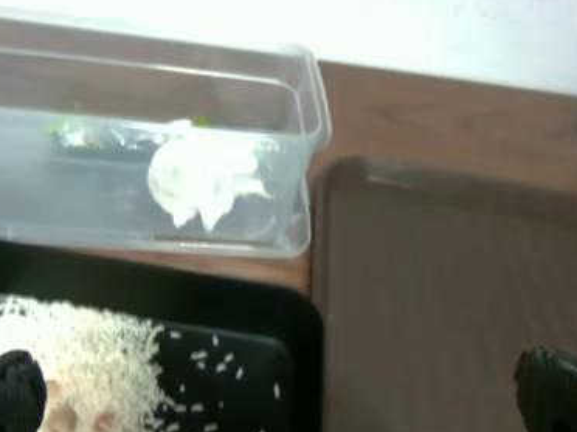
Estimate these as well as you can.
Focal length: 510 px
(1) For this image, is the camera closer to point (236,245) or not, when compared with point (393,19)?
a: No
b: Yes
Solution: b
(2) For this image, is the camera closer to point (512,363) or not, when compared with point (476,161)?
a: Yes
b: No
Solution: a
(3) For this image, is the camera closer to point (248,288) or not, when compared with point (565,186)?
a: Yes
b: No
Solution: a
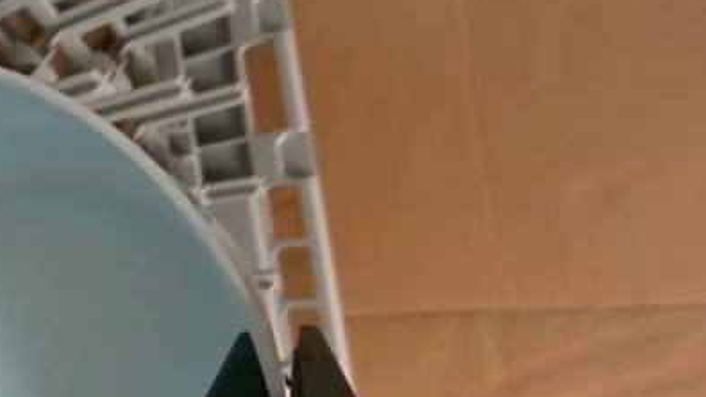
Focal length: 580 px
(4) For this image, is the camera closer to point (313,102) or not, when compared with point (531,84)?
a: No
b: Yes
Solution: a
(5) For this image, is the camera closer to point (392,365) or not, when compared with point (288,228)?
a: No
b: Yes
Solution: a
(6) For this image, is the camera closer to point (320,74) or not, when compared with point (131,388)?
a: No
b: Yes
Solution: a
